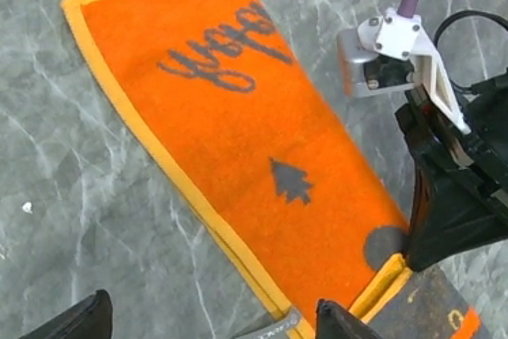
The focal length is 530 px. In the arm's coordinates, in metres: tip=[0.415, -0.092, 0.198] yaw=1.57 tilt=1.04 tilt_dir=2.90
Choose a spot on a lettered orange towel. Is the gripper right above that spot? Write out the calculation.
Lettered orange towel: pixel (182, 45)
Spot straight below the gripper: (109, 305)
Gap right in the image ≈ 0.039 m
Gap up in the image ≈ 0.167 m
Image right, in the arm's axes = (cos(yaw), sin(yaw)) = (cos(1.57), sin(1.57)) = (0.001, 1.000)
Image up, in the arm's axes = (-sin(yaw), cos(yaw)) = (-1.000, 0.001)
Move = gap right * image right + gap up * image up = 0.039 * (0.001, 1.000) + 0.167 * (-1.000, 0.001) = (-0.167, 0.039) m
New position = tip + move = (0.415, -0.092) + (-0.167, 0.039) = (0.248, -0.053) m
Length of the move = sqrt((-0.167)^2 + 0.039^2) = 0.171 m
Lined up (within 0.02 m)? 0.171 >= 0.02, so no
